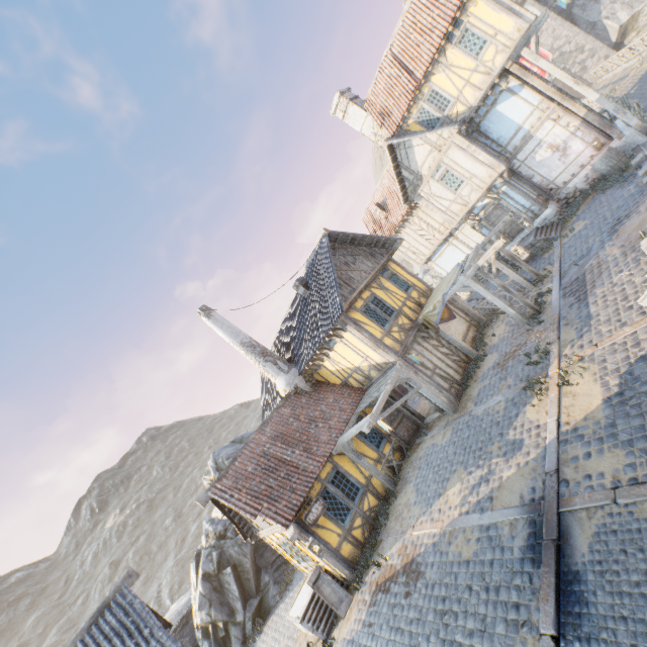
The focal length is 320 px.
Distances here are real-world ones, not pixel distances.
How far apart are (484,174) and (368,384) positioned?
1250 cm

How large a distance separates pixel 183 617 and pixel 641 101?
140ft

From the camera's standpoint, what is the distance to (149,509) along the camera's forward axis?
75.3m

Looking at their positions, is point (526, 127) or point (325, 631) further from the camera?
point (526, 127)

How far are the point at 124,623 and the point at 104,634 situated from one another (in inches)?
20.2

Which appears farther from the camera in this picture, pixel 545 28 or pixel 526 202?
pixel 545 28

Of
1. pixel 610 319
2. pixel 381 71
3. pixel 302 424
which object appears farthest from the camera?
pixel 381 71

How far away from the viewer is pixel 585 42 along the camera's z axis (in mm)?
36312

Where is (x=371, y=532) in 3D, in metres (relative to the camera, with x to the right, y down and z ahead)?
(1.75, 7.63, 11.82)

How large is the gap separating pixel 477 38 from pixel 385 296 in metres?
12.2

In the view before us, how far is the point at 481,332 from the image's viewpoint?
1591cm

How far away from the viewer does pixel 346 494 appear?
40.2 feet

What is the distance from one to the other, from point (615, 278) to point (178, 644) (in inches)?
606

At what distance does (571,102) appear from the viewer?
14.5m

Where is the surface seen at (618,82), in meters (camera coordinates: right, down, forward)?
(24.07, -19.69, 26.42)

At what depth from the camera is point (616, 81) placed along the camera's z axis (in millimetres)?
27391

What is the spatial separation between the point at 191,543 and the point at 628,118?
6583 centimetres

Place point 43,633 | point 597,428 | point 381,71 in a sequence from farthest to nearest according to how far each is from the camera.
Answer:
point 43,633, point 381,71, point 597,428

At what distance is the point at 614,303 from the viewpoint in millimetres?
8711

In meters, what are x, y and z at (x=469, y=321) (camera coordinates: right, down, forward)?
(7.34, -0.08, 16.27)

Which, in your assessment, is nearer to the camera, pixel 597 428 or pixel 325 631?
pixel 597 428

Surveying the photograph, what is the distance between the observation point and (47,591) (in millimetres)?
69250

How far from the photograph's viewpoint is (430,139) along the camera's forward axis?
1736 cm
